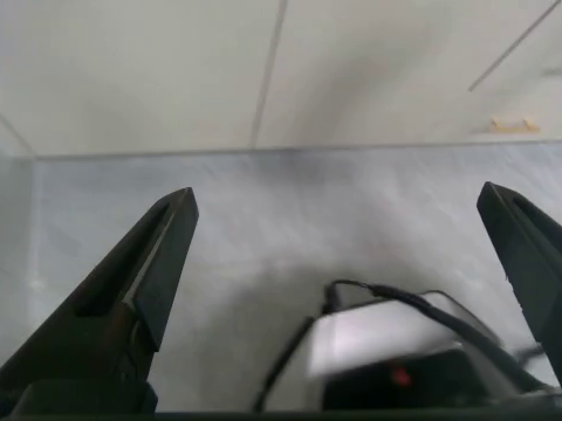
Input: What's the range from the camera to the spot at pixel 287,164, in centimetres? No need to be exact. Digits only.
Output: 93
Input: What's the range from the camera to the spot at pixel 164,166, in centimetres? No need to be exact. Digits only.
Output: 86
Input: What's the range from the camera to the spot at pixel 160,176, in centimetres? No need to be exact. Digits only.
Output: 85
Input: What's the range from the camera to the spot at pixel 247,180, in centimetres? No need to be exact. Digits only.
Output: 90
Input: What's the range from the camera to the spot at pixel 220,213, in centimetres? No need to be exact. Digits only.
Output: 86
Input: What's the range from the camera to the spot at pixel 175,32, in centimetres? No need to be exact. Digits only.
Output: 49
